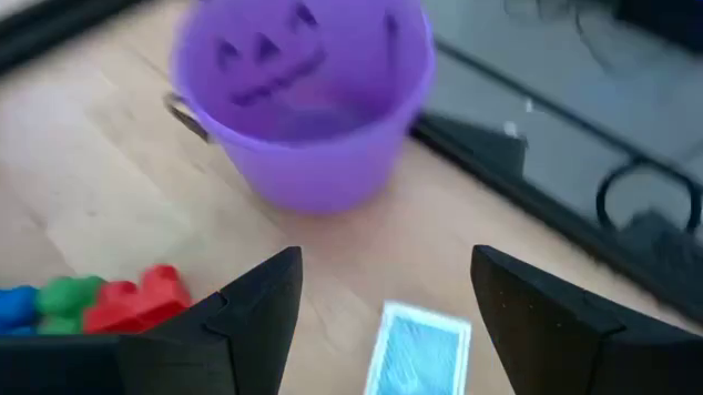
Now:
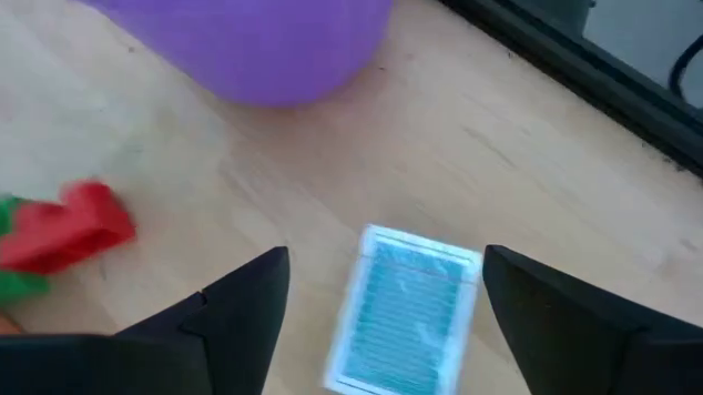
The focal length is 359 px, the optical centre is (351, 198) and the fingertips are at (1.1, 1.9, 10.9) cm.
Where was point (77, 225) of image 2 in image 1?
[152, 299]
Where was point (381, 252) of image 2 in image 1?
[397, 322]
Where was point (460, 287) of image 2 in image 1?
[458, 350]
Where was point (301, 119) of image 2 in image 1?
[331, 224]
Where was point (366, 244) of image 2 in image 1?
[385, 317]
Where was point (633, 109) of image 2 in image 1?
[564, 224]
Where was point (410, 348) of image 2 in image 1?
out of view
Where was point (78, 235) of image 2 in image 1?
[152, 307]
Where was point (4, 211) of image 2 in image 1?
[90, 288]
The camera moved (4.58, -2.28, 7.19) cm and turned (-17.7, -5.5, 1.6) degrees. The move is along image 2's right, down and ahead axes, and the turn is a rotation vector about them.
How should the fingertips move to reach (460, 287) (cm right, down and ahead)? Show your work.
Same point in image 1: (458, 350)
Lens distortion: small
Without the rotation = (458, 350) rotated by (17.7, 5.5, -1.6) degrees = (490, 230)
Parallax in y = 230 - 287 = -57 px
Pixels from centre = 230 - 198 = 32 px
Depth = (focal length * move down - pixels from centre * move ahead) / parallax = (359 * (-2.28) - 32 * 7.19) / (-57) = (-818.52 - 230.08) / (-57) = -1048.6 / (-57) = 18.4 cm
Right of the camera = (x - centre x) * depth / focal length = (460 - 351) * 18.4 / 359 = 5.6 cm
Down from the camera = (y - centre y) * depth / focal length = (287 - 198) * 18.4 / 359 = 4.6 cm
From the fingertips = (right, down, depth) - fingertips = (5.6, 4.6, 18.4) - (1.1, 1.9, 10.9) = (4.5, 2.7, 7.5) cm
Between the fingers? no
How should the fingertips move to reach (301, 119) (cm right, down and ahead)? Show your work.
Same point in image 1: (331, 224)
Lens distortion: small
Without the rotation = (331, 224) rotated by (17.7, 5.5, -1.6) degrees = (365, 111)
Parallax in x = 365 - 301 = 64 px
Pixels from centre = 365 - 351 = 14 px
Depth = (focal length * move right - pixels from centre * move ahead) / parallax = (359 * 4.58 - 14 * 7.19) / 64 = (1644.22 - 100.66) / 64 = 1543.56 / 64 = 24.1 cm
Right of the camera = (x - centre x) * depth / focal length = (301 - 351) * 24.1 / 359 = -3.4 cm
Down from the camera = (y - centre y) * depth / focal length = (119 - 198) * 24.1 / 359 = -5.3 cm
From the fingertips = (right, down, depth) - fingertips = (-3.4, -5.3, 24.1) - (1.1, 1.9, 10.9) = (-4.5, -7.2, 13.2) cm
Between the fingers? no
